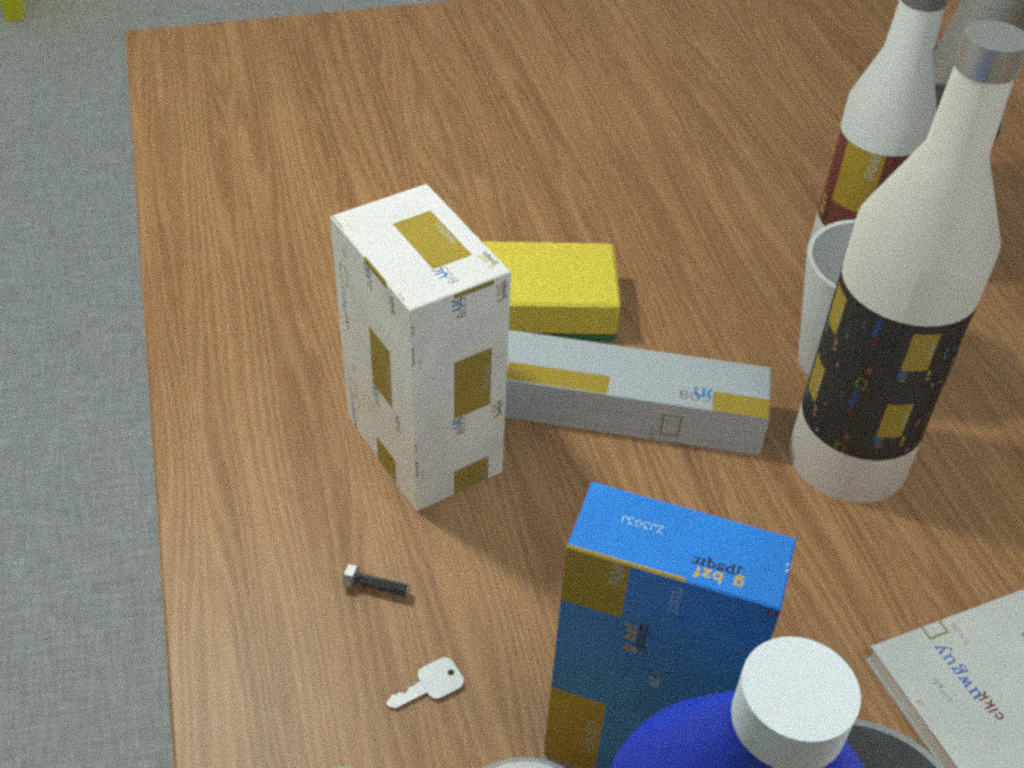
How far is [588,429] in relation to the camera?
2.583 feet

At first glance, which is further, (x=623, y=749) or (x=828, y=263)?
(x=828, y=263)

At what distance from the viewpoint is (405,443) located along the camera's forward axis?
704 millimetres

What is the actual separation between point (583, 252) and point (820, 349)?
0.213 m

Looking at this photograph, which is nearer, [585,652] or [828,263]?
[585,652]

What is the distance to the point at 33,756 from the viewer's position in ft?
4.950

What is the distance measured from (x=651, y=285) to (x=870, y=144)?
183 millimetres

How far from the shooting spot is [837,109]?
3.526 ft

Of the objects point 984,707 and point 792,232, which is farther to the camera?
point 792,232

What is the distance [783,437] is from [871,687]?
186 mm

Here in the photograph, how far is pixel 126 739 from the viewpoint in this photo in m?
1.529

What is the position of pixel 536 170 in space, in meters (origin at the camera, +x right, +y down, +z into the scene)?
(0.020, -0.177, 0.992)

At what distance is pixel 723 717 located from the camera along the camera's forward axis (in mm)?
326

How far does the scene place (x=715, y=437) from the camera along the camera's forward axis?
77.2cm

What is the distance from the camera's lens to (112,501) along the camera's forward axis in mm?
1799

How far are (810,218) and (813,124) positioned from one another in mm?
139

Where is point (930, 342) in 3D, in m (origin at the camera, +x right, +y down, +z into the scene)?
(0.229, -0.023, 0.655)
